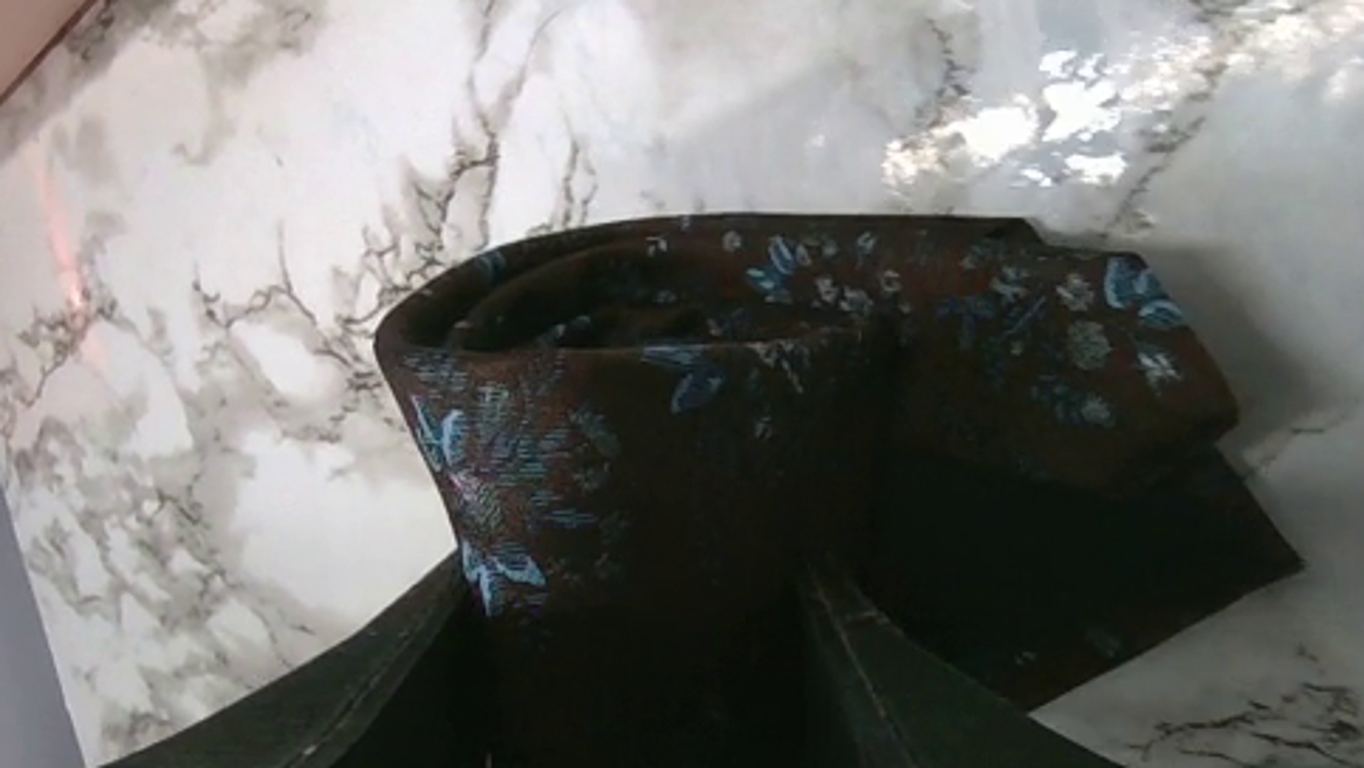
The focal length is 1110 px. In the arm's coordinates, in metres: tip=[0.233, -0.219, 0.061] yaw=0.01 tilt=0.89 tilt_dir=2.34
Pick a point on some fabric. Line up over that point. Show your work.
Fabric: pixel (667, 413)
Where the gripper would land: (843, 487)
Error right in the image ≈ 0.023 m (measured in the arm's xy plane; from this camera angle, the point appears left of the landing spot)
Error up in the image ≈ 0.031 m
Image right, in the arm's axes = (cos(yaw), sin(yaw)) = (cos(0.01), sin(0.01)) = (1.000, 0.010)
Image up, in the arm's axes = (-sin(yaw), cos(yaw)) = (-0.010, 1.000)
Move = error right × image right + error up × image up = 0.023 × (1.000, 0.010) + 0.031 × (-0.010, 1.000) = (0.023, 0.031) m
Target = tip + move = (0.233, -0.219) + (0.023, 0.031) = (0.256, -0.188) m
Length of the move = √(0.023² + 0.031²) = 0.039 m
Lined up to begin with (within 0.02 m)? 0.039 ≥ 0.02, so no
